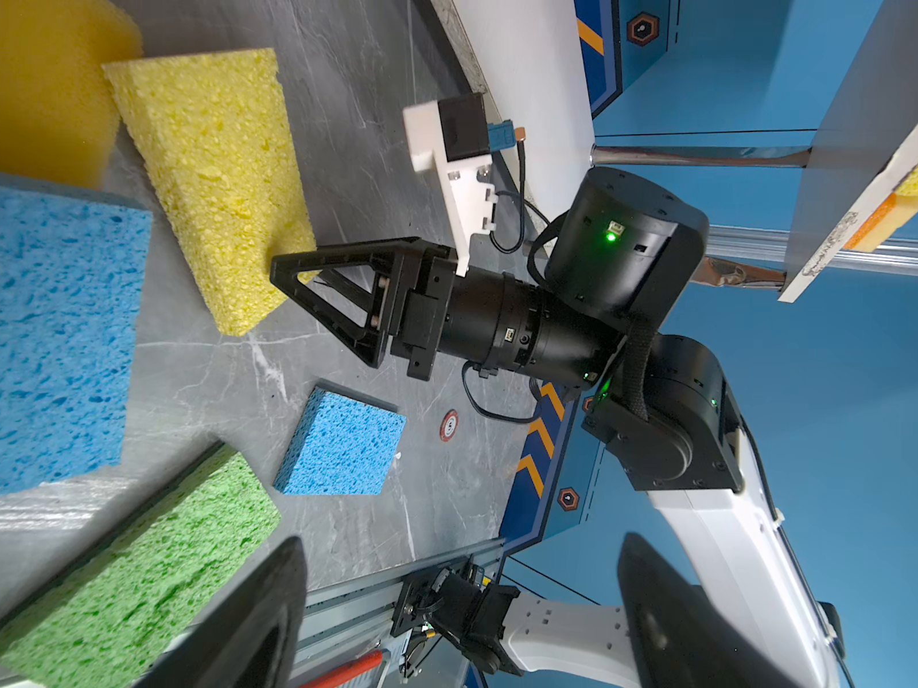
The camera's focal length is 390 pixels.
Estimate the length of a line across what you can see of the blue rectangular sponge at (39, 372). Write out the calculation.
Real span ≈ 11.8 cm
Edges: (39, 182), (39, 483)
Span in the image = 483 - 182 = 301 px
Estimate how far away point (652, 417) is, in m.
0.205
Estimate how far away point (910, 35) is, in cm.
26.7
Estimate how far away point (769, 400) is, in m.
0.747
